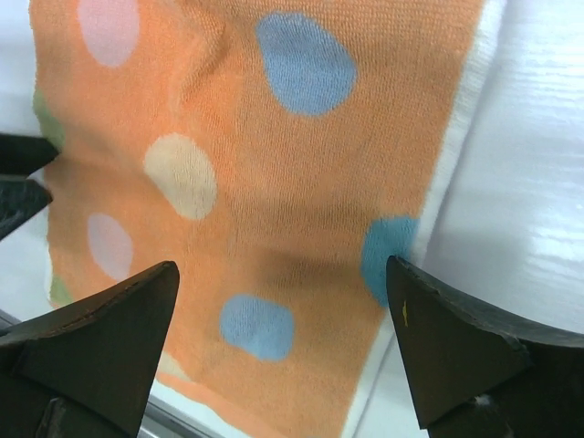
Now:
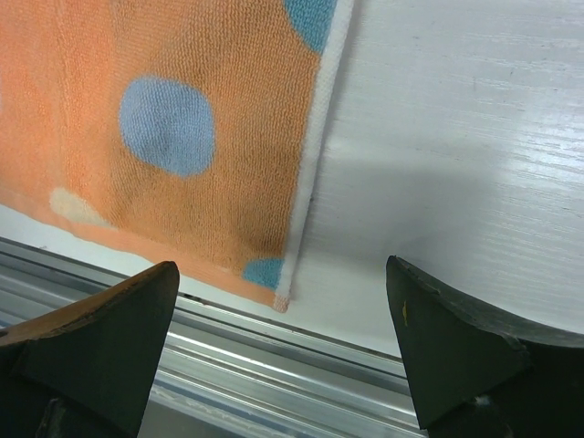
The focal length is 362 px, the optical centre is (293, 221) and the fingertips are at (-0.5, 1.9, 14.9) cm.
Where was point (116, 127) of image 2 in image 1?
[216, 320]
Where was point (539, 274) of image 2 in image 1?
out of view
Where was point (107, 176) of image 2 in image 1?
[200, 350]
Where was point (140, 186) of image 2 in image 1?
[224, 359]
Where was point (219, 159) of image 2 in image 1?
[294, 356]
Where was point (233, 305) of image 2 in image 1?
out of view
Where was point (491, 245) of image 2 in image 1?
out of view
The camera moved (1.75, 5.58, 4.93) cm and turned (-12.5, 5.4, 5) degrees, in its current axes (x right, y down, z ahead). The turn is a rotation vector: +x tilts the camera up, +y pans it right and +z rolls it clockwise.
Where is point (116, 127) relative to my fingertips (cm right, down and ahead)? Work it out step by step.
In image 1: (216, 320)
Lens distortion: small
Corrected for the turn = (216, 320) rotated by (12.5, -5.4, -5) degrees = (188, 248)
Shift in y = 248 - 127 = 121 px
Pixels from centre = 248 - 221 = 27 px
Depth = (focal length · move down - pixels from centre · move ahead) / shift = (362 · 5.58 - 27 · 4.93) / 121 = (2019.96 - 133.11) / 121 = 1886.85 / 121 = 15.6 cm
Right of the camera = (x - centre x) · depth / focal length = (116 - 293) · 15.6 / 362 = -7.6 cm
Down from the camera = (y - centre y) · depth / focal length = (127 - 221) · 15.6 / 362 = -4.1 cm
Offset = (right, down, depth) - fingertips = (-7.6, -4.1, 15.6) - (-0.5, 1.9, 14.9) = (-7.1, -6.0, 0.7) cm
Between the fingers? no
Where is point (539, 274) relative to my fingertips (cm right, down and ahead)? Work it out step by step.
In image 1: out of view, so can't triangulate
Depth ≈ 13.6 cm
Right of the camera ≈ 9.4 cm
Down from the camera ≈ 2.0 cm
Offset = (right, down, depth) - fingertips = (9.4, 2.0, 13.6) - (-0.5, 1.9, 14.9) = (9.9, 0.1, -1.3) cm
Between the fingers? no
